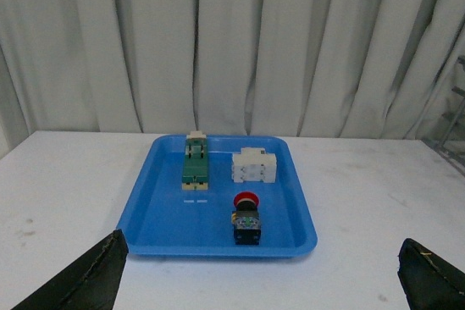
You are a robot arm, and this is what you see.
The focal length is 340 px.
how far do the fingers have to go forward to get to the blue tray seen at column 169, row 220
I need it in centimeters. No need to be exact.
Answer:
32 centimeters
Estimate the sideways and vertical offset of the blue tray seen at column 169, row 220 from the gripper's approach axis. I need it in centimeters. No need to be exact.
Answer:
9 centimeters to the left, 26 centimeters down
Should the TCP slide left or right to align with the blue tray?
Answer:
left
